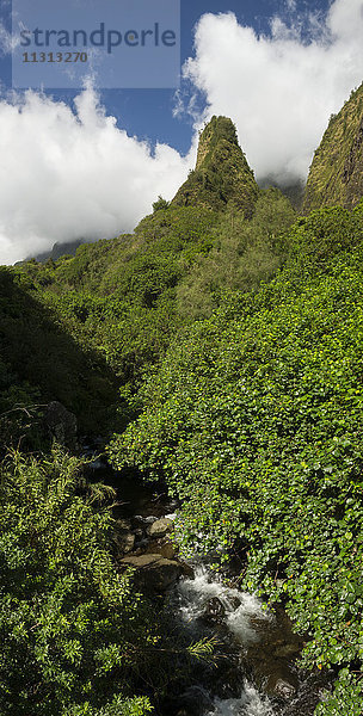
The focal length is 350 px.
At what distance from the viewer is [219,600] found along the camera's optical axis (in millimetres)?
11445

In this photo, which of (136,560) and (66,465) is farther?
(136,560)

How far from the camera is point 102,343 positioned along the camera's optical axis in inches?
1293

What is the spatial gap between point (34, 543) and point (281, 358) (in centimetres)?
920

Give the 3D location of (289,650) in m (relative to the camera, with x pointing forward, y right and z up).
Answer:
(9.61, 2.97, -8.06)

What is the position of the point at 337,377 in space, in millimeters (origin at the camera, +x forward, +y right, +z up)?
(9898, 4411, -558)

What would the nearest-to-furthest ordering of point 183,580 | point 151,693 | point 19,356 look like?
point 151,693, point 183,580, point 19,356

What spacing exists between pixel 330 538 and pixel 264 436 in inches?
130

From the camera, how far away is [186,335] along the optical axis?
71.8 feet

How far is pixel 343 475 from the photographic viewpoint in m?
7.07

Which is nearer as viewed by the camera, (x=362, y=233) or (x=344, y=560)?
(x=344, y=560)

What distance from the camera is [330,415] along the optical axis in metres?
8.89

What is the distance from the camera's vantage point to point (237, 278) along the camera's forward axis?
98.4 ft

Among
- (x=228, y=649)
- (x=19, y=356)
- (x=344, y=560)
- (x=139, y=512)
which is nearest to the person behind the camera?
(x=344, y=560)

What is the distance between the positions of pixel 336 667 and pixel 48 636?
7660 mm

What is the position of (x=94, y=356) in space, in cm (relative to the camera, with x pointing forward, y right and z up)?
(2955, -732, 15)

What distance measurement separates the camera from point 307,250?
1053 inches

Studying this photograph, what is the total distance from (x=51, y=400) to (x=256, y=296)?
13621 millimetres

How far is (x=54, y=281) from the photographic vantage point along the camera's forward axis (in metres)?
75.6

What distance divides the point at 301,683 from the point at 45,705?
22.9 feet

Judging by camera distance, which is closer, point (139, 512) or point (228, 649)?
point (228, 649)

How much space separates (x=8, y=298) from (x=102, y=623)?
83.1 ft

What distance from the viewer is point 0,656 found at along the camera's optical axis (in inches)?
191
